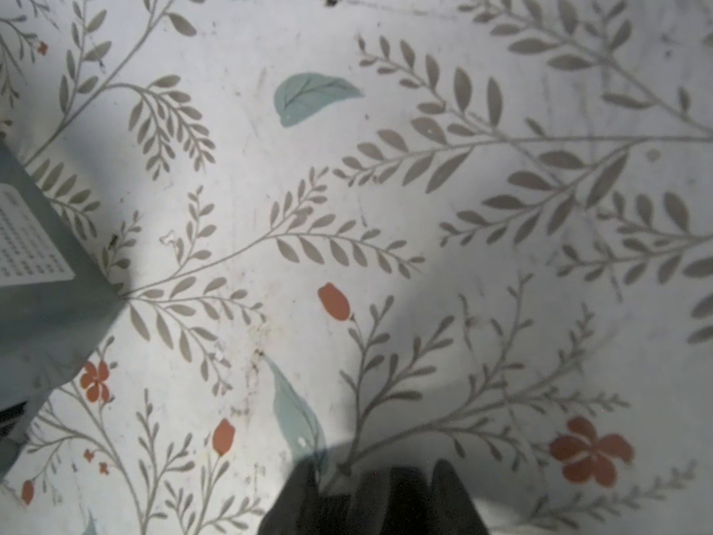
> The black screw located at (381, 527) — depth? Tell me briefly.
Estimated at 3.2 in.
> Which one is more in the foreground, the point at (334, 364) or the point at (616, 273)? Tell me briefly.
It's the point at (616, 273).
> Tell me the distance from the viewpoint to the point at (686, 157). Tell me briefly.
Maybe 3.1 in.
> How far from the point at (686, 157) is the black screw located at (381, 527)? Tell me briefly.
Around 3.5 in.
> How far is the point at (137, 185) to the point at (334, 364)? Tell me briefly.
Straight line: 3.0 in.
